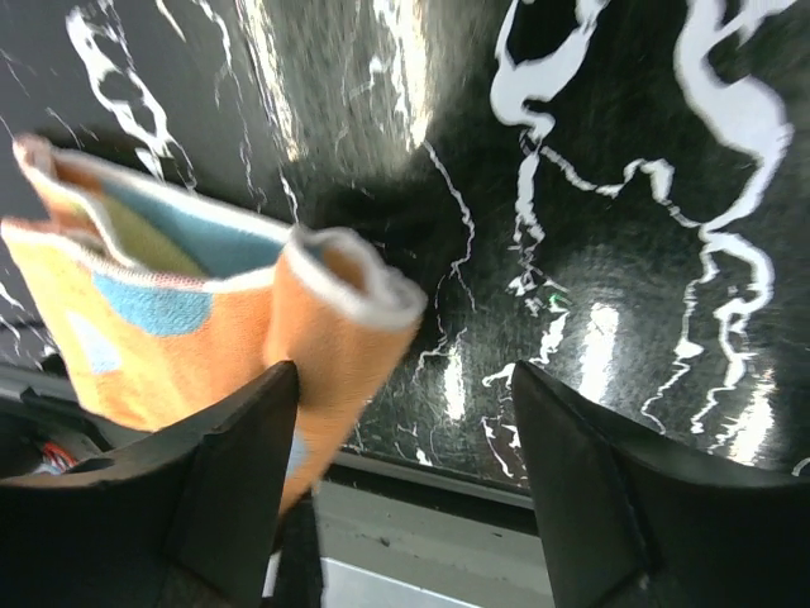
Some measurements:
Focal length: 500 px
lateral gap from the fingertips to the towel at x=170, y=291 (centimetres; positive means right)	-8
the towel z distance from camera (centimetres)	16
